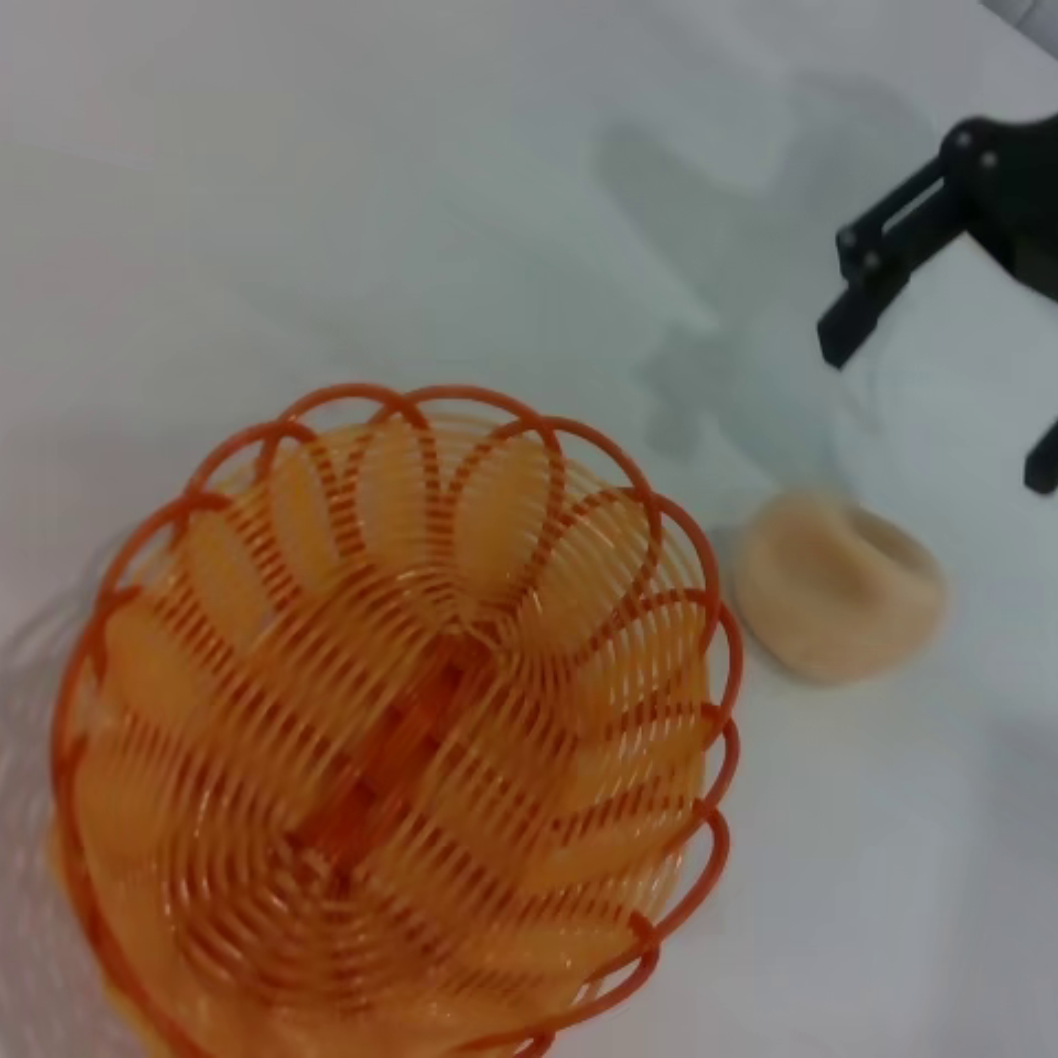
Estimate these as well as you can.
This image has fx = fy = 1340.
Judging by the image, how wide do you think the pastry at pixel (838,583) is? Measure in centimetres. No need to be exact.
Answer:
around 6 cm
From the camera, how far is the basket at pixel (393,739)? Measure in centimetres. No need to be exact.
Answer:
around 30 cm
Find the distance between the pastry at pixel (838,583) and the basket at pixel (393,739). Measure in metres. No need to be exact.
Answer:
around 0.14 m
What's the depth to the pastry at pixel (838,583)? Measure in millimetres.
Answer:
around 371 mm
